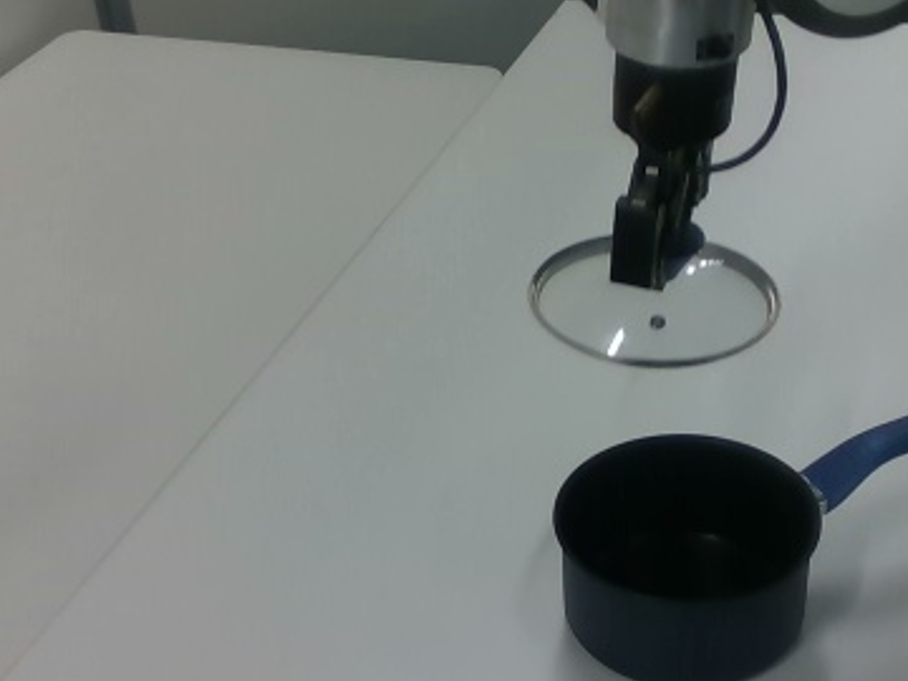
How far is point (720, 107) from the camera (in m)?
0.925
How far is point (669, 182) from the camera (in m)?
0.948
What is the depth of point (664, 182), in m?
0.941
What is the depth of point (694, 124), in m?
0.921
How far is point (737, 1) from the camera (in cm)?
87.7
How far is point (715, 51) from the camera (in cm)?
88.3
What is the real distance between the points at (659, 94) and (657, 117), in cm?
1.3
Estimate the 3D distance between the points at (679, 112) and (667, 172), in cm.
4.0
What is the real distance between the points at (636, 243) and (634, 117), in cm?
7.6
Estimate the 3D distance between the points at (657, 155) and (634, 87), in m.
0.044
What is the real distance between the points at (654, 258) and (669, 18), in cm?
15.0
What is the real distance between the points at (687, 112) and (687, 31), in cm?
5.4
